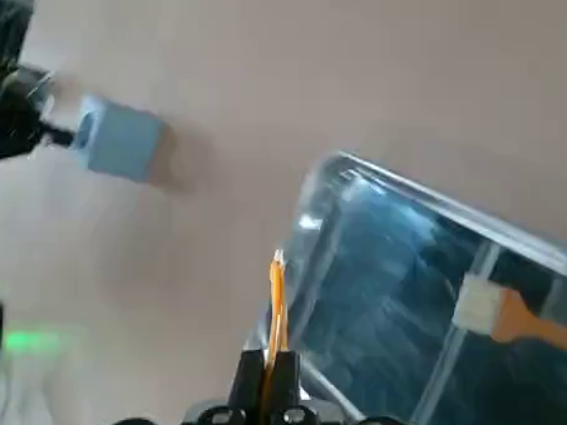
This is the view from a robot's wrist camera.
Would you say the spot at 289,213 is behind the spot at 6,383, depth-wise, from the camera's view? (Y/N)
N
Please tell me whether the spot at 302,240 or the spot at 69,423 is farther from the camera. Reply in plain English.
Comparing the spot at 69,423 and the spot at 302,240, the more distant object is the spot at 69,423.
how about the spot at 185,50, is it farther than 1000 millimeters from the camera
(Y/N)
N
